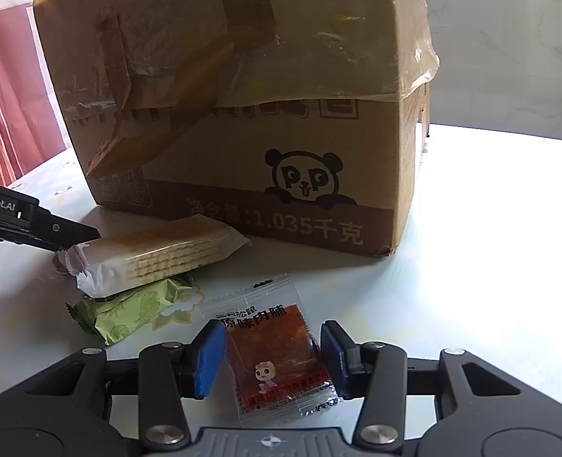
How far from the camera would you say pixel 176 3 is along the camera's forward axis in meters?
0.172

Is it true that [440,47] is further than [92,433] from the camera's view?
Yes

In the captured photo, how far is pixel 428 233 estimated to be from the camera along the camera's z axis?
228mm

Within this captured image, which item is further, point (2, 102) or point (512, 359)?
point (2, 102)

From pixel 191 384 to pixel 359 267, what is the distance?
5.68 inches

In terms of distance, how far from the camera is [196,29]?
0.177m

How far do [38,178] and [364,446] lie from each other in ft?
1.938

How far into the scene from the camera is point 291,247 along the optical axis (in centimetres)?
23.8

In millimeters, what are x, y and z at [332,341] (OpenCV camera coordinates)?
(16, 36, 111)

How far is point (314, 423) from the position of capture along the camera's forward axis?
0.391ft

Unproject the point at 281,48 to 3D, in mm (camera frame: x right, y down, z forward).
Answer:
(1, -89, 164)

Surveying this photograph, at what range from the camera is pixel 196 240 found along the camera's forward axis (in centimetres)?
21.0

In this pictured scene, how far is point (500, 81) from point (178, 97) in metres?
1.469

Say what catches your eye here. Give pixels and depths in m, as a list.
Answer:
- taped brown cardboard box (244, 113): 0.199 m
- counter (493, 260): 0.196 m

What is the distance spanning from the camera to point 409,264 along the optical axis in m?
0.208

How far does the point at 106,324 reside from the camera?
178 mm

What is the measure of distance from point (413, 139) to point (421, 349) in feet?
0.446

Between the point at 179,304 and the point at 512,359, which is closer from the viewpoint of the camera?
the point at 512,359
